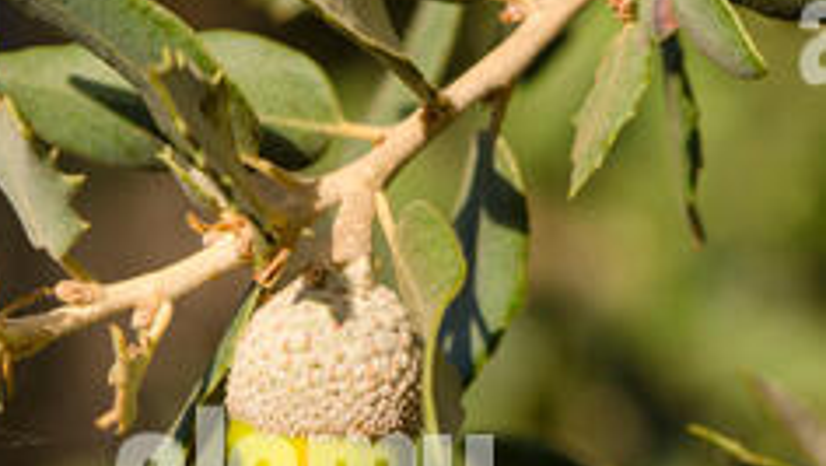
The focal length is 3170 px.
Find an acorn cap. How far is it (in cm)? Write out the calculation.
Pixel: (327, 362)
Endpoints: (229, 373), (418, 352)
Span in the image = √((418 − 229)² + (373 − 352)²) = 190 px
True span ≈ 1.4 cm
Depth = focal length × true span ÷ span in the image = 3170 × 1.4 ÷ 190 = 23.4 cm
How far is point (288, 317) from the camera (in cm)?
23.0
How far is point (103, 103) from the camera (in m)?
0.252
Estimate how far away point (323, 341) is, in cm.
22.8
